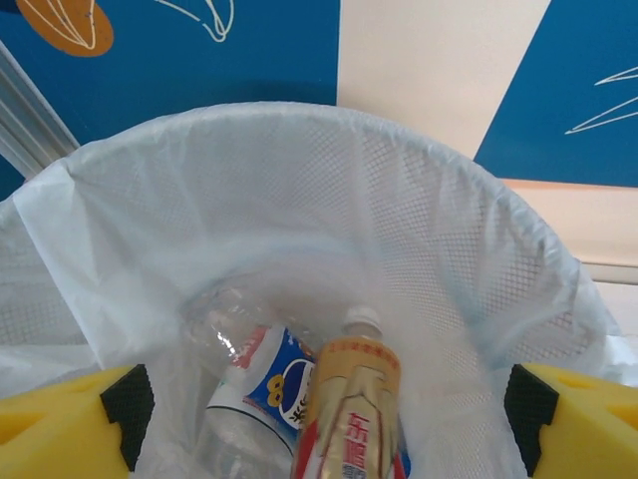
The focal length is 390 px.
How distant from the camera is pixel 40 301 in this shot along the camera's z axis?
0.586 feet

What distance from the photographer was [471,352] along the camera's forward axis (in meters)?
0.223

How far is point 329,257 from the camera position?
27.7 centimetres

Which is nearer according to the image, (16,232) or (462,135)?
(16,232)

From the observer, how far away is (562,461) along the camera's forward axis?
73 mm

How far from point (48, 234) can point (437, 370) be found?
240mm

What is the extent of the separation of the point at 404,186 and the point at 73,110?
1.003ft

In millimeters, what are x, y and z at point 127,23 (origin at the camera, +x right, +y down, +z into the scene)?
(-131, -147, 264)

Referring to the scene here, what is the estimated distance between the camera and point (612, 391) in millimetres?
74

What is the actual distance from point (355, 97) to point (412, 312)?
0.166m

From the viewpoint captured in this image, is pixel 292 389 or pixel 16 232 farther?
pixel 292 389

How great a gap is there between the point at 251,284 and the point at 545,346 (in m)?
0.196

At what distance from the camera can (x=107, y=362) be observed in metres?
0.226

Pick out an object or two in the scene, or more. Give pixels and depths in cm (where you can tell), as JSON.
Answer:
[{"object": "white-and-blue bag", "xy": [328, 210], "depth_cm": 23.9}, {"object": "white cap", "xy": [363, 317]}, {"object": "blue-labelled bottle", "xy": [254, 384], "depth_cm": 27.4}]

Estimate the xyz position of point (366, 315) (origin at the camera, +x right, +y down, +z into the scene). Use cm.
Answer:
(3.6, 5.9, 30.3)

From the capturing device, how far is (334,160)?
20.4 cm

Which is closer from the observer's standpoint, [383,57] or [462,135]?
[383,57]

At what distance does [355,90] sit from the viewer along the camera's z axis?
294 mm
